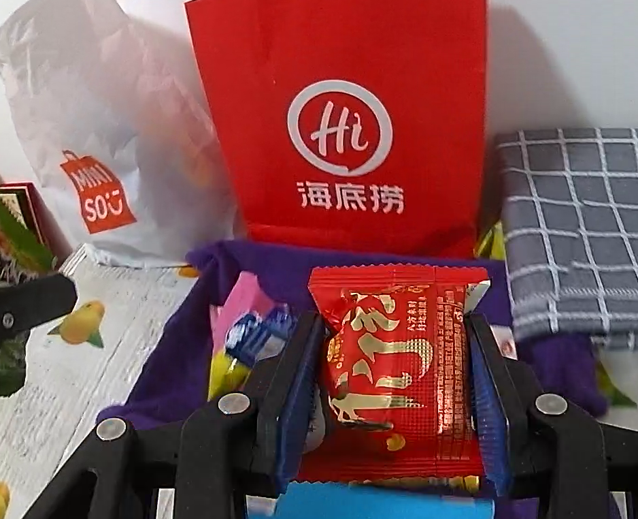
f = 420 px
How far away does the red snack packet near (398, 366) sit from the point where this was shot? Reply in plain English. The camera is separated from the red snack packet near (398, 366) by 4.0 inches.
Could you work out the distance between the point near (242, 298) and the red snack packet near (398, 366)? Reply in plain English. The distance of the point near (242, 298) from the red snack packet near (398, 366) is about 9.2 inches.
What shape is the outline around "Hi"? A round speech bubble
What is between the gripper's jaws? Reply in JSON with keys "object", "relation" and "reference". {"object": "shiny packet with gold markings", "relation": "between", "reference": "gripper jaws"}
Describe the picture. A black gripper holds a shiny packet above a purple cloth with other small packets, with two shopping bags and a folded checked cloth behind.
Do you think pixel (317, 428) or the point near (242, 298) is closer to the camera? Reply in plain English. From the camera's viewpoint, the closer of pixel (317, 428) and the point near (242, 298) is pixel (317, 428).
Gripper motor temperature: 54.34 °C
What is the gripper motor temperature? The gripper motor temperature is 54.34 °C.
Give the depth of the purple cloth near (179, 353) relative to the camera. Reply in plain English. From where the picture was taken, the purple cloth near (179, 353) is about 13.6 inches away.
